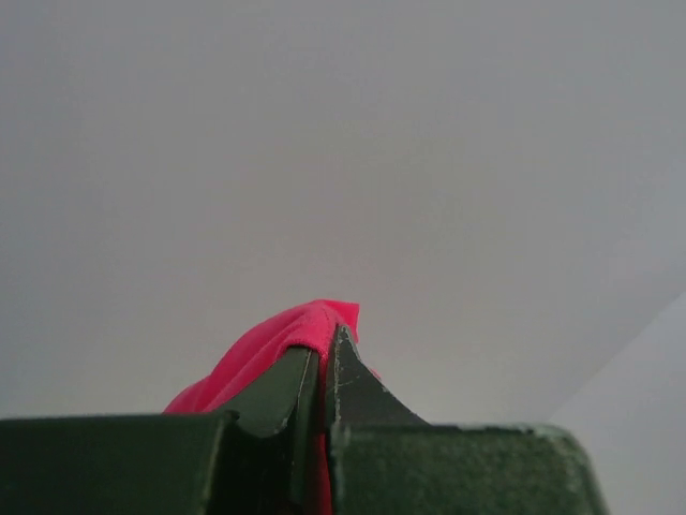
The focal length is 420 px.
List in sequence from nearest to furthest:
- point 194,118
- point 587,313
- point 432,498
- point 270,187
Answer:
point 432,498
point 194,118
point 270,187
point 587,313

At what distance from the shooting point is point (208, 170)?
349 mm

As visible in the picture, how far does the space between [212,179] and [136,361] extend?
22.4 cm

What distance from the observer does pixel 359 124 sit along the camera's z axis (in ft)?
1.21

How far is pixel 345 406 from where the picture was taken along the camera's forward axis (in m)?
0.08

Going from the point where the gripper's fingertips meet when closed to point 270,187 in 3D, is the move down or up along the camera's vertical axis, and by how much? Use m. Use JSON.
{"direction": "up", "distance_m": 0.090}

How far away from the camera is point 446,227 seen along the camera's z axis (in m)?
0.46

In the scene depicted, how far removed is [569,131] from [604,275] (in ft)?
0.91

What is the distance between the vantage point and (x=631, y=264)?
2.053 ft

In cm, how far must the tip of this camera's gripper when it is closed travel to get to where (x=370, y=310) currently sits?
35.9

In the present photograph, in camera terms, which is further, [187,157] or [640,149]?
[640,149]

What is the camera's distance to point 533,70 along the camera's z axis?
38.5 cm

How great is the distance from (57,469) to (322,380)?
0.07 metres

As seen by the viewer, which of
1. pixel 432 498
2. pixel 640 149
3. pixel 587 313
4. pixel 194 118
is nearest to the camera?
pixel 432 498

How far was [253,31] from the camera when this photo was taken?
30.4 centimetres

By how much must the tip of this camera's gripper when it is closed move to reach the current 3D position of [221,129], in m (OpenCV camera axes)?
(-0.096, -0.131, 0.190)

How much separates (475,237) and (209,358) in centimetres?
33.4

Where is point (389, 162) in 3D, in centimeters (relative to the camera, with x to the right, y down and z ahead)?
(3.7, -9.3, 39.4)

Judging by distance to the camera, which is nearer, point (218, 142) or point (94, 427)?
point (94, 427)

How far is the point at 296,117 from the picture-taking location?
0.35 metres

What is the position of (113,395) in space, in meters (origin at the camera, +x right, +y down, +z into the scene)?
(-0.264, 0.150, 0.462)

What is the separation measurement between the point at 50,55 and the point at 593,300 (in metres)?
0.72

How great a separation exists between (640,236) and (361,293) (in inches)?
16.57

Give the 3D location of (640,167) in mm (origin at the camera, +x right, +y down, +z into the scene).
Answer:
(355, -113, 504)

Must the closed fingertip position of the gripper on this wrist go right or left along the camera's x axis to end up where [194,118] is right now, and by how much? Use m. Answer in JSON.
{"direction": "left", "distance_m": 0.115}

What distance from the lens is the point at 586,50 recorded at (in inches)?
15.35

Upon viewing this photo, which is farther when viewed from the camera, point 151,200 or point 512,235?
point 512,235
